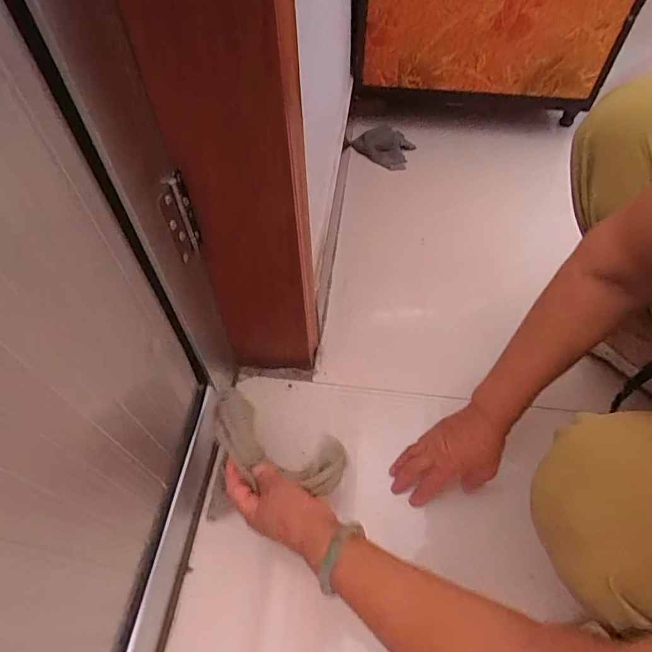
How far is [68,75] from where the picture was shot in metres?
0.27

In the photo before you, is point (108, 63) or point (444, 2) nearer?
point (108, 63)

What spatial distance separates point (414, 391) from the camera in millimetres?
670

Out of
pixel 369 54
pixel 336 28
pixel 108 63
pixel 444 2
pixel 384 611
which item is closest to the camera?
pixel 108 63

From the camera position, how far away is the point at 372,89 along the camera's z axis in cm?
100.5

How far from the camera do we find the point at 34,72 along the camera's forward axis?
0.834ft

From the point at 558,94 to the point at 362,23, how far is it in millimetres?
456

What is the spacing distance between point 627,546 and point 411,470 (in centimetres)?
33.1

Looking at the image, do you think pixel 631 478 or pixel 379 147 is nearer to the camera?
pixel 631 478

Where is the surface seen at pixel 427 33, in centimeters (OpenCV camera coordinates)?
(20.9, -60.3, 89.8)

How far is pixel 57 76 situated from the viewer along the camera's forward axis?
0.857ft

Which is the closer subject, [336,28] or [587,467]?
[587,467]

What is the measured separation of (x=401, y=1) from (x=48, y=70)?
837mm

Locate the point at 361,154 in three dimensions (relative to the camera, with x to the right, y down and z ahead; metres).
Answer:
(0.085, -0.409, 1.041)

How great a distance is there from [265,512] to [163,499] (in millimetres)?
151

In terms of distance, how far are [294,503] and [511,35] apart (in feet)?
3.18

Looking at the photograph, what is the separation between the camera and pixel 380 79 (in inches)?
38.80

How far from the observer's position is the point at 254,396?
2.196ft

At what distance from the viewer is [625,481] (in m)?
0.27

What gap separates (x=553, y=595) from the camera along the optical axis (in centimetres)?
50.7

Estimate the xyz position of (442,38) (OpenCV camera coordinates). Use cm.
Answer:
(24.0, -59.2, 90.0)

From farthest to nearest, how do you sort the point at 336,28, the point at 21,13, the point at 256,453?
the point at 336,28, the point at 256,453, the point at 21,13

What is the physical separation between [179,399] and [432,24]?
34.34 inches
